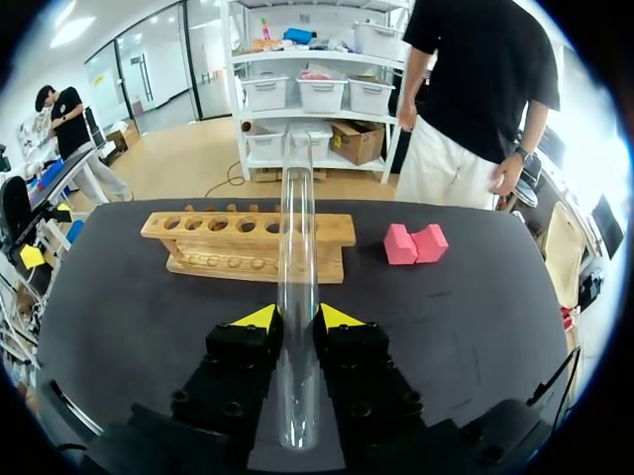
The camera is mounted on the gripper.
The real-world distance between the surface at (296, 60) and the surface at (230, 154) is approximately 117 centimetres.
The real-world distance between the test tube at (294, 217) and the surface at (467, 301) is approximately 29 centimetres.
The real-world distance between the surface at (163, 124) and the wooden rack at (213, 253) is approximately 407 centimetres.
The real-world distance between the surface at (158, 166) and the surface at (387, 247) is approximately 262 centimetres.
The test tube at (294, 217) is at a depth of 12 centimetres.
